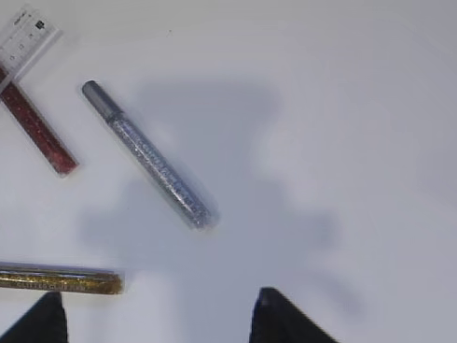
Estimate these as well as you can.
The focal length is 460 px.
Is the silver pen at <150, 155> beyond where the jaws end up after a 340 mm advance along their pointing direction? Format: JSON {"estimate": false}
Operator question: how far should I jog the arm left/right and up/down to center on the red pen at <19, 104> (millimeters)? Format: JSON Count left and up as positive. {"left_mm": 91, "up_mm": 6}
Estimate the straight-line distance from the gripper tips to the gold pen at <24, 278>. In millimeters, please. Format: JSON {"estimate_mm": 200}
